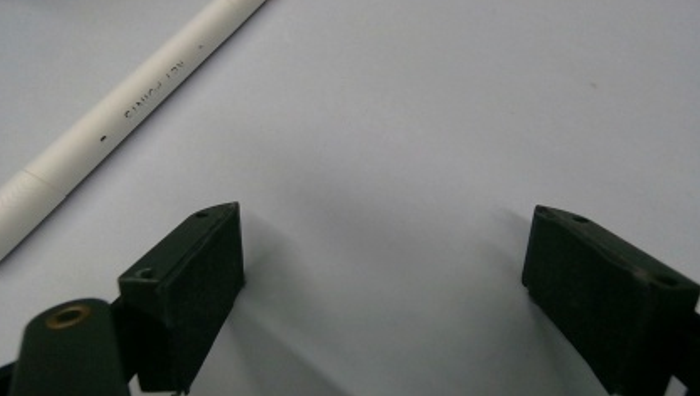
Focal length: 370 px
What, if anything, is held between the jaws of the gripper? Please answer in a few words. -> Nothing; the jaws are empty.
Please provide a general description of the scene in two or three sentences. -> Two dark gripper jaws stand open above a plain, pale surface. A slender, pen-like object with small dark printing lies diagonally in the upper left. The remainder of the surface is largely bare, with soft shadows near the jaws.
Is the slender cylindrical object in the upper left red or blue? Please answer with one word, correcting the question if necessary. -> White
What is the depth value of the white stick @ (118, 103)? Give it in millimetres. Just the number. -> 119
